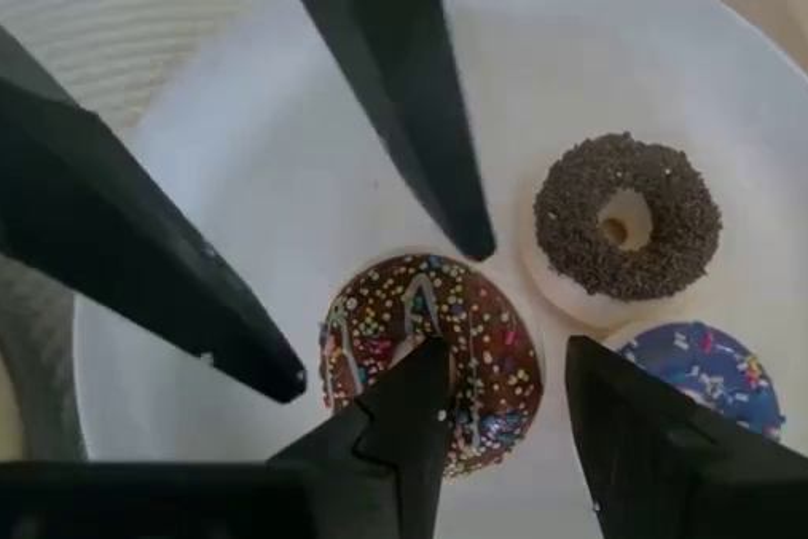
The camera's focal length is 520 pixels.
If you kept only the pixel columns with index below width / 2, would the part of the white plate at <255, 144> still be visible?
A) yes
B) no
Answer: A
If the hand sits mid-frame, which side of it, right or left, has less room to spare because of the white plate at <255, 144>?
A) left
B) right
Answer: A
